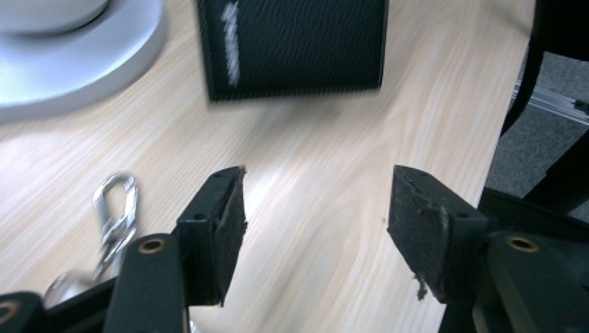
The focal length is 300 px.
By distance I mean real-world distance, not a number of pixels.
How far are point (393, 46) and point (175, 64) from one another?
17.4 cm

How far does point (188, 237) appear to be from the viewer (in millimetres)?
70

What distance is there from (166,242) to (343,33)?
0.125 m

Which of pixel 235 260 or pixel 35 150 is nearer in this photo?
pixel 235 260

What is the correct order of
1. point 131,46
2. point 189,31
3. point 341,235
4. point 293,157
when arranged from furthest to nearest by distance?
point 189,31 > point 131,46 > point 293,157 > point 341,235

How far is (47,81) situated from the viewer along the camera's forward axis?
198 millimetres

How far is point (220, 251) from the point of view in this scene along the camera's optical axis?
7.4 centimetres

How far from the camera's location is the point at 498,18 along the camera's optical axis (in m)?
0.271

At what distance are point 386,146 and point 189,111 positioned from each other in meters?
0.136

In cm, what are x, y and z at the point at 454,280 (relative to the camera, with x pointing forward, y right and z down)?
(7.2, 3.9, 2.8)

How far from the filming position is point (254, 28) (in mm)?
136

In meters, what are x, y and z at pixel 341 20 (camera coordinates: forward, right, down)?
(0.144, 0.022, -0.070)

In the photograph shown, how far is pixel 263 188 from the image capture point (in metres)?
0.181

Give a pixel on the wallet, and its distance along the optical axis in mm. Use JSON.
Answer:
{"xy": [292, 45], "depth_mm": 142}

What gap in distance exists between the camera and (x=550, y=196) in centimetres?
37.7

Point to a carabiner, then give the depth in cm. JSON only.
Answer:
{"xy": [115, 214], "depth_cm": 17.0}

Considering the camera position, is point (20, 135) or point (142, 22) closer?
point (20, 135)

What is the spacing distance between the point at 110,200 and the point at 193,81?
0.101m

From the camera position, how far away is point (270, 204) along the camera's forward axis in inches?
6.94
